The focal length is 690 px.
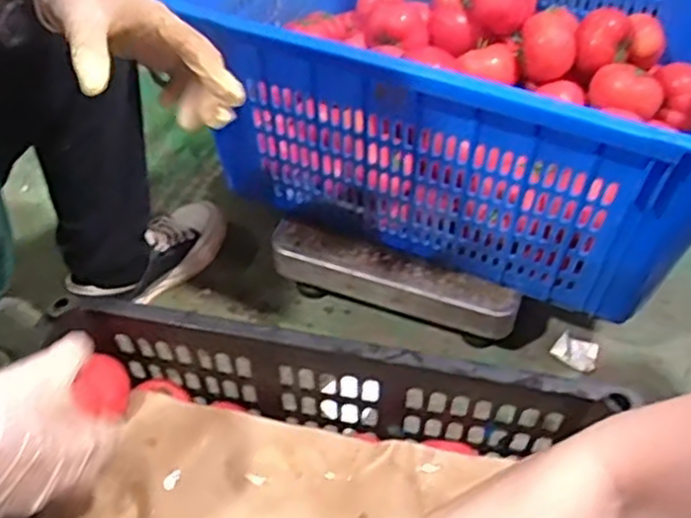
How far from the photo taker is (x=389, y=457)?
62.1cm

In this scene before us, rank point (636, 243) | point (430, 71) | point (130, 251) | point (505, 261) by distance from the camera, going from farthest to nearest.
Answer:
point (130, 251) > point (505, 261) > point (636, 243) > point (430, 71)

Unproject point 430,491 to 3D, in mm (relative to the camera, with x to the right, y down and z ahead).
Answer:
(73, 198, 608)

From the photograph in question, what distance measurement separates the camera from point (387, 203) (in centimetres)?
80.4

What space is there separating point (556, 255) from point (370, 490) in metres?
0.31

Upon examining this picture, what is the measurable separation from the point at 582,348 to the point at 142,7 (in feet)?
2.19

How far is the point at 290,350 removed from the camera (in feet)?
1.96

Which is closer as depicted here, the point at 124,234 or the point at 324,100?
the point at 324,100

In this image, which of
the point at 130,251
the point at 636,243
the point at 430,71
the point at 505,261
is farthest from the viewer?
the point at 130,251

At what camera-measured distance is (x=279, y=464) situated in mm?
635

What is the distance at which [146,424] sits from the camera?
649mm

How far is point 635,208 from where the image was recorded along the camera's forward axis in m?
0.63

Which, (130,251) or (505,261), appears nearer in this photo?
(505,261)

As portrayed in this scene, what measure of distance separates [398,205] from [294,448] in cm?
30.1

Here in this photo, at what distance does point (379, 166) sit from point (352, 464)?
1.022 feet

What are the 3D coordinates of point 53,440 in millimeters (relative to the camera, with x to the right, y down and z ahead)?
(-187, 115, 453)

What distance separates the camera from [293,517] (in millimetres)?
619

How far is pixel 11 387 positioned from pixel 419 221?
48.2 cm

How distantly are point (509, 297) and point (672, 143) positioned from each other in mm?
316

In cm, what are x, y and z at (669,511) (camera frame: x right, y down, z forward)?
(15.6, 12.0, 34.2)

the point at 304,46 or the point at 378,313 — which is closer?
the point at 304,46

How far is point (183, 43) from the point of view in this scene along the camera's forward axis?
19.28 inches

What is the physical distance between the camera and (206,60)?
48.6 centimetres
